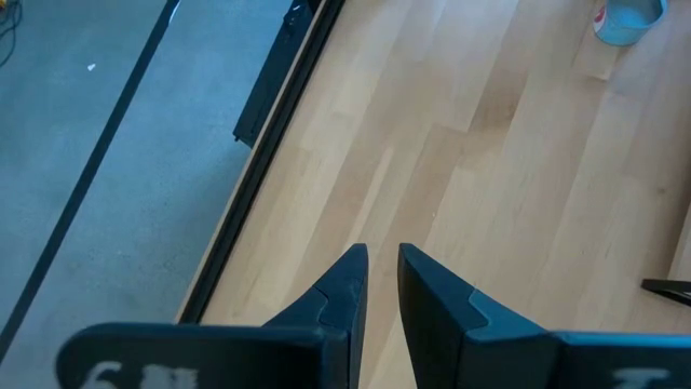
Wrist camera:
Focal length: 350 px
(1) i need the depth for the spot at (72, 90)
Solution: about 1.6 m
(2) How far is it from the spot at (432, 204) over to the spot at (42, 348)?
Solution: about 1.7 m
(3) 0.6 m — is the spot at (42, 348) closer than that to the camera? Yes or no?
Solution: no
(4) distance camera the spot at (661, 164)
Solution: about 0.4 m
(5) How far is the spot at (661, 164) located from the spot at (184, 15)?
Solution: about 1.8 m
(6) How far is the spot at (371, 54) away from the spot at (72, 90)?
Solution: about 1.8 m
